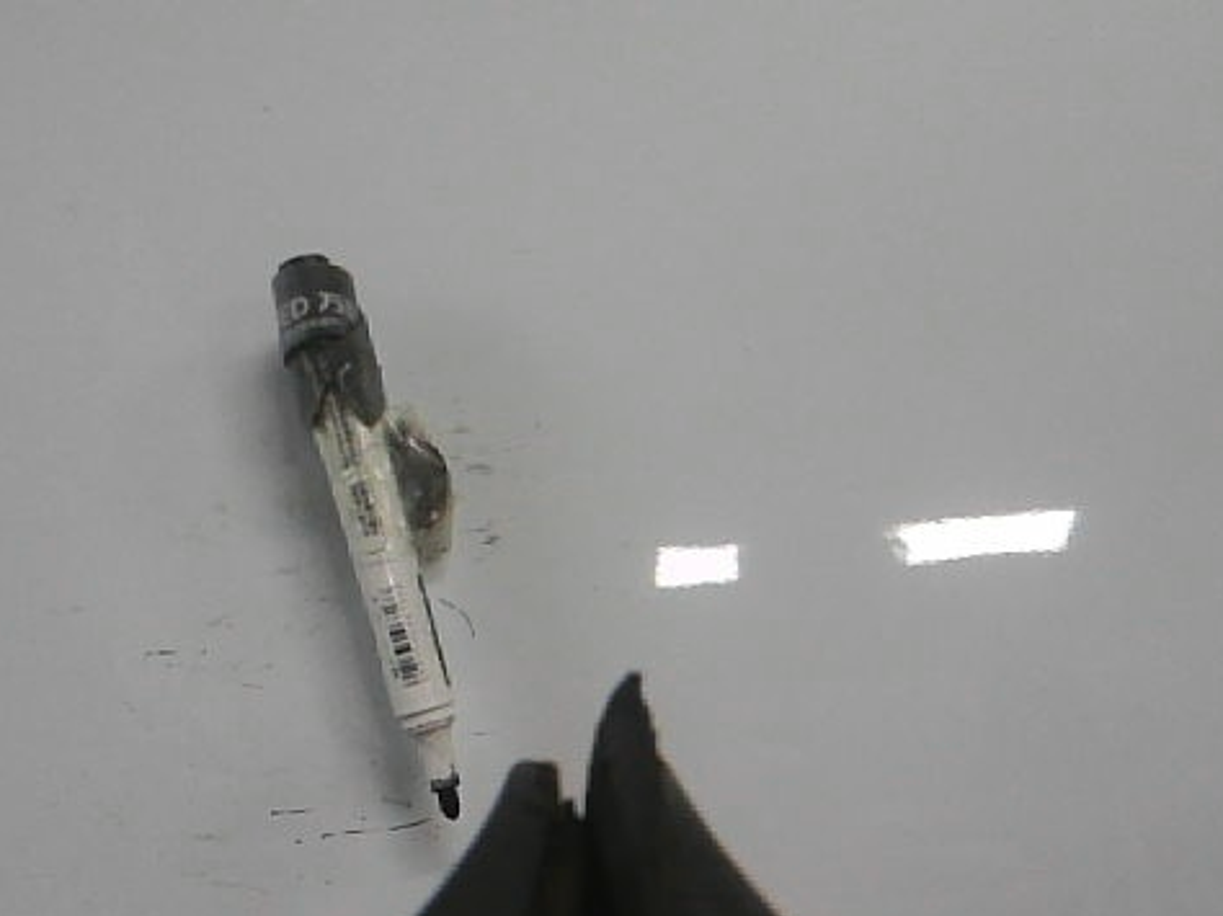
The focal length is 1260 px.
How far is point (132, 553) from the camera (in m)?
0.323
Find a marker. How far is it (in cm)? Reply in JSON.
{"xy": [326, 347], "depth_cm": 29.9}
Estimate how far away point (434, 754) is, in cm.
30.8
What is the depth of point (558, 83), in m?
0.335
